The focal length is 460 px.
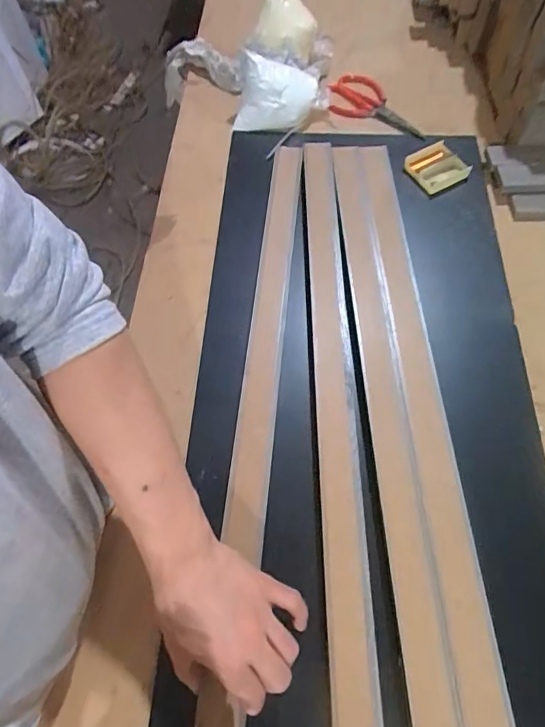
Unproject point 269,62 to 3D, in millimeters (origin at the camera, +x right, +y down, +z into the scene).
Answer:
(-4, -423, 643)

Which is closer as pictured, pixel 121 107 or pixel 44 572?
pixel 44 572

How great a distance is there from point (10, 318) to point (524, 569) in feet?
1.629

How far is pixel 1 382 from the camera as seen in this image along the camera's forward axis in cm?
27.4

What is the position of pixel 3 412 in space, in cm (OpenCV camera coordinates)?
(-16.6, 3.0, 28.3)

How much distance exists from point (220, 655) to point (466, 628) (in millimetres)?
218

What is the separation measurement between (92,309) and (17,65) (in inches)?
76.57

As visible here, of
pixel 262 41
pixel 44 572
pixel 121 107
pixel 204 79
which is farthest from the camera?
pixel 121 107

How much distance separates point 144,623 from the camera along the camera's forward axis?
0.418 meters

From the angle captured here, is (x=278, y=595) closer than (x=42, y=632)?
No

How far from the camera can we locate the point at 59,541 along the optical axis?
0.343 m

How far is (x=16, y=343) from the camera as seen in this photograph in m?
0.299

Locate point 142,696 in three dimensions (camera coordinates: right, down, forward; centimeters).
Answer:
(-11.3, 29.0, 39.7)

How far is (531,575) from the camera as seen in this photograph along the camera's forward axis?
1.456 feet

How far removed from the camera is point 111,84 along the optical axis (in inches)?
81.04

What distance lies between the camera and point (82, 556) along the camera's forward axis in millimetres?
377

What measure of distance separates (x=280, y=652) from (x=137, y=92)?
232.0 centimetres

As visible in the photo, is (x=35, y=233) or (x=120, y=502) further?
(x=120, y=502)

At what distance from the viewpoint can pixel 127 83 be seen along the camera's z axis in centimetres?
203.4

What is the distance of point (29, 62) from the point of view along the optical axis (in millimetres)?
1908

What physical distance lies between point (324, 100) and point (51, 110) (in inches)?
64.73

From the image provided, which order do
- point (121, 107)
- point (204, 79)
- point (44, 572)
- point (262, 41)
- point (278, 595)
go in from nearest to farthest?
1. point (44, 572)
2. point (278, 595)
3. point (204, 79)
4. point (262, 41)
5. point (121, 107)

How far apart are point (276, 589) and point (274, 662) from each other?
51 millimetres
